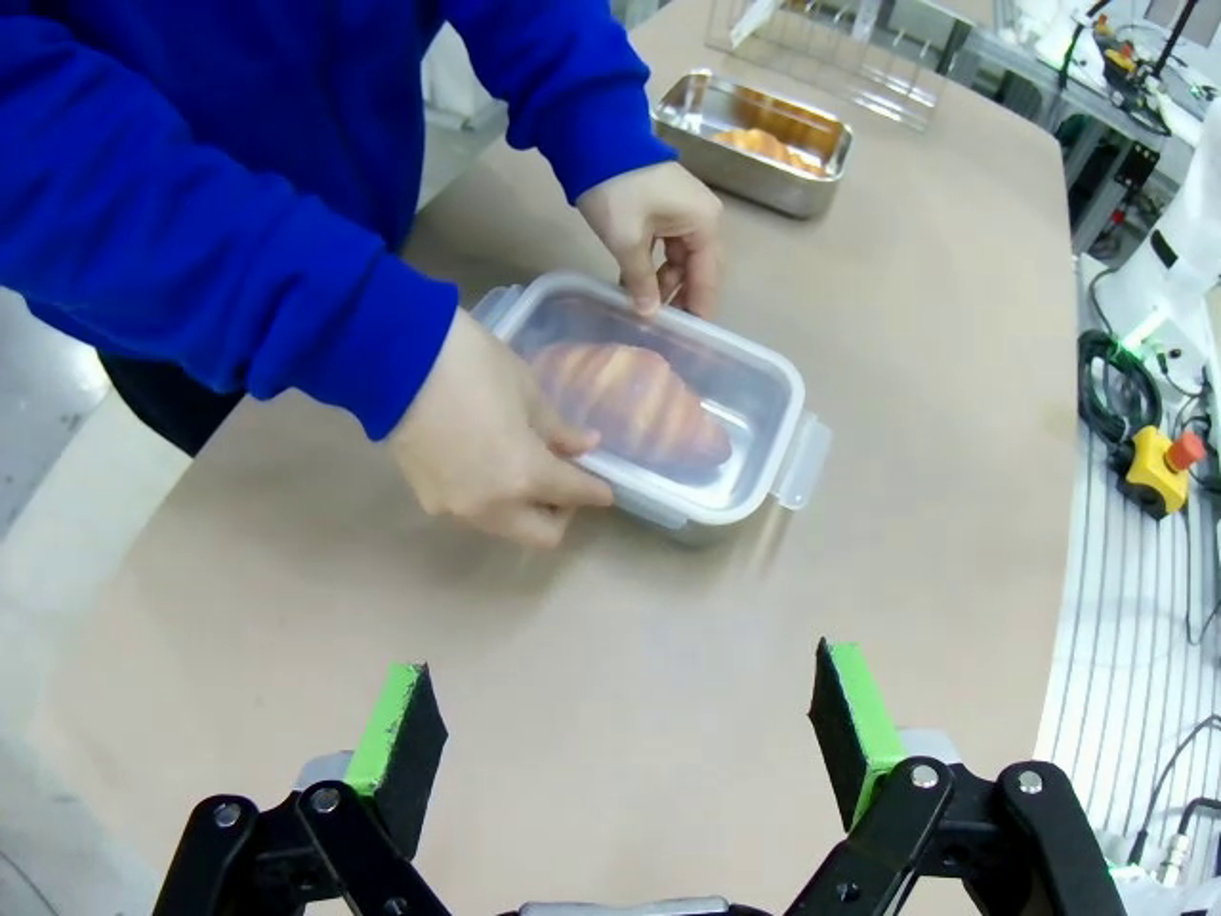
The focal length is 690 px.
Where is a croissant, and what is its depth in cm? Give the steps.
Position in the image: (617, 390)
Edge pixels: (555, 344), (717, 465)
Apparent size = √((717 − 555)² + (465 − 344)²) = 202 px
Actual size ≈ 13.3 cm
Depth = focal length × actual size / apparent size = 690 × 13.3 / 202 = 45.4 cm
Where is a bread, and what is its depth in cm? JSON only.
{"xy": [756, 142], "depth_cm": 58.6}
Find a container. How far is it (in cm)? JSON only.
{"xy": [706, 105], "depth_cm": 63.7}
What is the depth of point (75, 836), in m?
0.913
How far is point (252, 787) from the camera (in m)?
0.324
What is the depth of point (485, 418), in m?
0.317
